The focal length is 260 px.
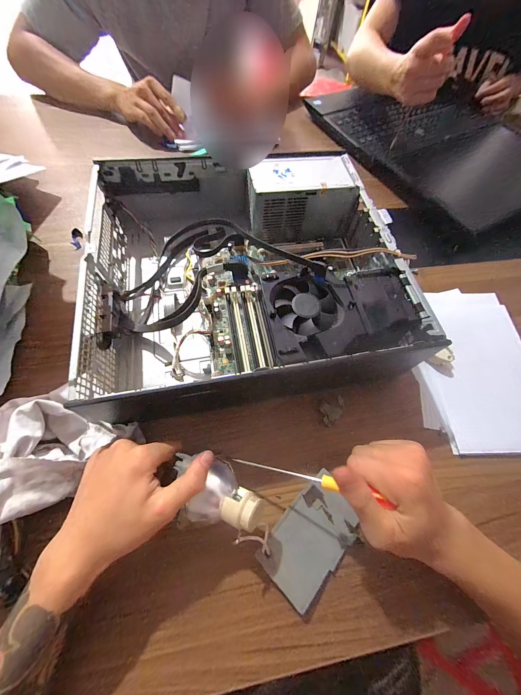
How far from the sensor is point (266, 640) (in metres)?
0.245

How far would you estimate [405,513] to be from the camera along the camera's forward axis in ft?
0.644

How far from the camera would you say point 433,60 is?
39.5cm

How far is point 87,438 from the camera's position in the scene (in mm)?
281

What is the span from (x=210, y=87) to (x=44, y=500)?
984 mm

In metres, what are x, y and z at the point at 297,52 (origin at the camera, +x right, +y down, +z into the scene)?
(0.094, -0.749, 0.656)

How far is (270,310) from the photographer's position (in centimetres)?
30.2

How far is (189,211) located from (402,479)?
1.455ft

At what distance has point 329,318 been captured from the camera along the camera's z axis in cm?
30.3

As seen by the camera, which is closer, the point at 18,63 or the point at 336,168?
the point at 336,168

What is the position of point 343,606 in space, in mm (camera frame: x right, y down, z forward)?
(83, 258, 256)

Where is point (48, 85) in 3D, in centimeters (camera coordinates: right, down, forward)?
(-47.5, -58.9, 57.9)

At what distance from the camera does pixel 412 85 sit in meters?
0.425

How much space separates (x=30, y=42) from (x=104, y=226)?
1.818ft

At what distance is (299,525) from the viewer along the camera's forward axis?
270 millimetres

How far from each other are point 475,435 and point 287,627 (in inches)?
17.93

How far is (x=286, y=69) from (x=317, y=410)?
878 millimetres

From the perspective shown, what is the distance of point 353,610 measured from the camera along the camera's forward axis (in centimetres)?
25.5

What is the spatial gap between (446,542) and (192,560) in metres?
0.235

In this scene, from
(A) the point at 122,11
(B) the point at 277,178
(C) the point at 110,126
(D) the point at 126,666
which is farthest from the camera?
(A) the point at 122,11

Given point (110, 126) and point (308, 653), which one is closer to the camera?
point (308, 653)

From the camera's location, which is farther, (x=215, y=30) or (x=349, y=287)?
(x=215, y=30)

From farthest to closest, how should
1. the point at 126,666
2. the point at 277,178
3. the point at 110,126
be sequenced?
1. the point at 110,126
2. the point at 277,178
3. the point at 126,666
